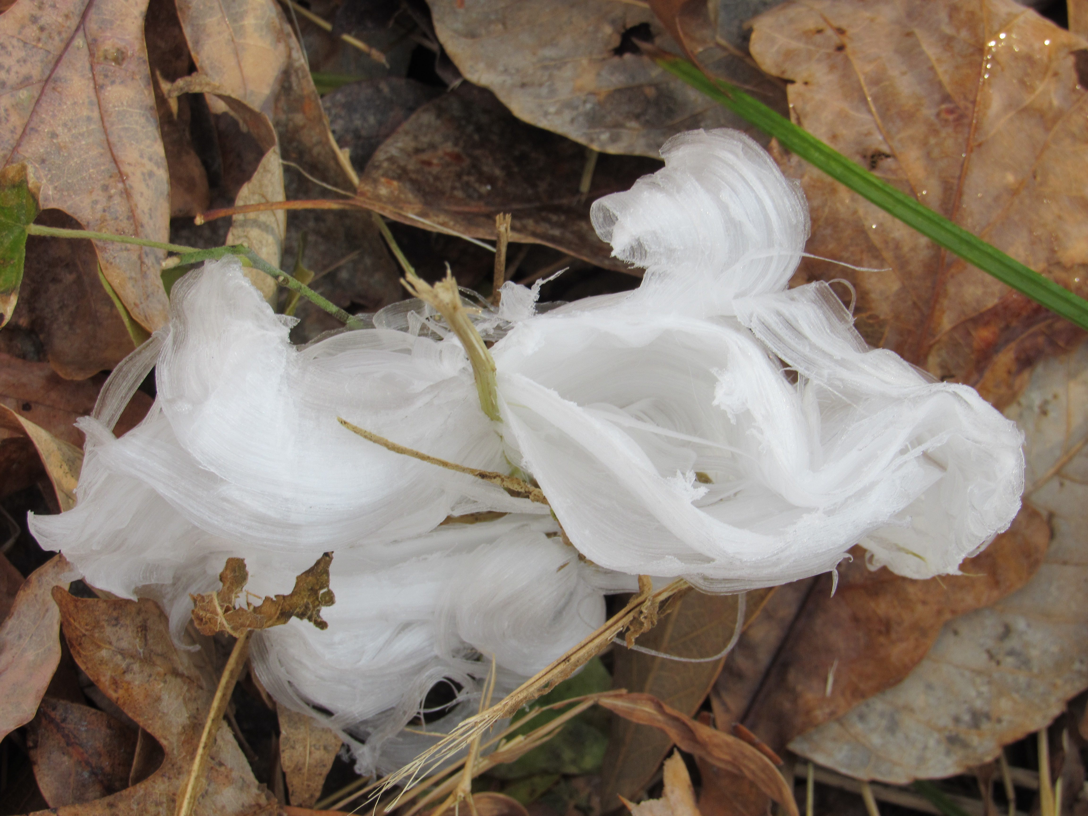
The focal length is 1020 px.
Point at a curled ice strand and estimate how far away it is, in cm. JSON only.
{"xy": [706, 223], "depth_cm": 10.5}
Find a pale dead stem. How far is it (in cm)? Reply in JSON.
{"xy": [540, 682], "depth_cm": 10.8}
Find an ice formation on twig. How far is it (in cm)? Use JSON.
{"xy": [581, 412], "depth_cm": 9.4}
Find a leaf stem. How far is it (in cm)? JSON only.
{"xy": [206, 257], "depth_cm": 10.6}
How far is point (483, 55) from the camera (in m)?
0.128
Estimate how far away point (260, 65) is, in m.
0.123
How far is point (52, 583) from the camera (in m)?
0.114
